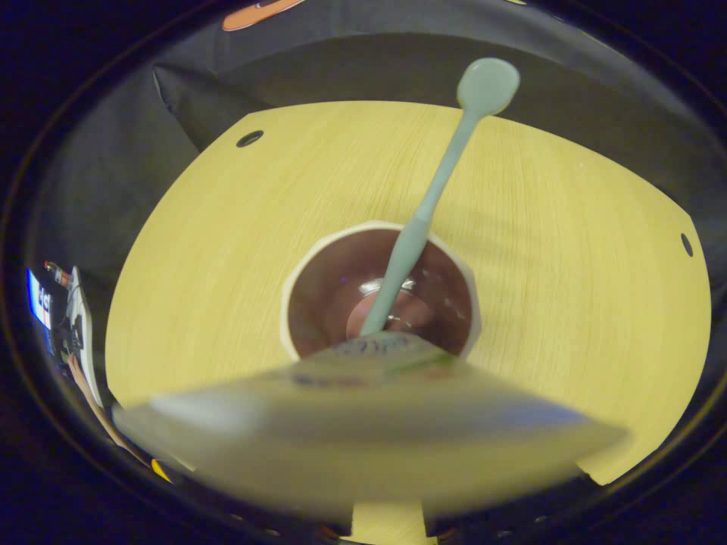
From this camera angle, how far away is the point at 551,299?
17.1cm

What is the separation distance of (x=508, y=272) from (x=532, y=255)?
3.6 cm

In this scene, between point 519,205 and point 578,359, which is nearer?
point 578,359

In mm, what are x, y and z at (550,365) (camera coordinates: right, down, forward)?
(159, 91, 149)

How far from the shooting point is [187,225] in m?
0.285

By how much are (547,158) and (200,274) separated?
487mm

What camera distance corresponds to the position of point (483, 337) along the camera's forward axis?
0.565ft

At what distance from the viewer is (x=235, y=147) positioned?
0.344m

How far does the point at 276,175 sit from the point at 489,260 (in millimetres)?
276

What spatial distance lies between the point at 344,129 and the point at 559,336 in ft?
1.284

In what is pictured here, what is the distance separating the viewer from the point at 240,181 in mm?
295

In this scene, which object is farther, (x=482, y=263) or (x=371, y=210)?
(x=371, y=210)

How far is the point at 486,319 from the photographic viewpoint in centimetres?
17.7

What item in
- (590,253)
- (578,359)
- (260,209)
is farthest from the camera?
(260,209)

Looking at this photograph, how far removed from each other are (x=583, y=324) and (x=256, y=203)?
388 millimetres

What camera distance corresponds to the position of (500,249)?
0.197m

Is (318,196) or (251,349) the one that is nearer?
(251,349)

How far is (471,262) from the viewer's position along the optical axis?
19.8cm

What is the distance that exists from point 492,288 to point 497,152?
0.691 ft

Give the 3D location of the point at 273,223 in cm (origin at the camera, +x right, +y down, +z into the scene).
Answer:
(-9.9, -6.0, 25.0)

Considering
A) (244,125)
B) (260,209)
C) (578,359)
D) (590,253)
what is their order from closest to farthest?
(578,359)
(590,253)
(260,209)
(244,125)

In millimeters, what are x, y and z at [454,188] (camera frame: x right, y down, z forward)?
(93, -101, 230)

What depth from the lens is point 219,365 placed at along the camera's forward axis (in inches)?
7.86
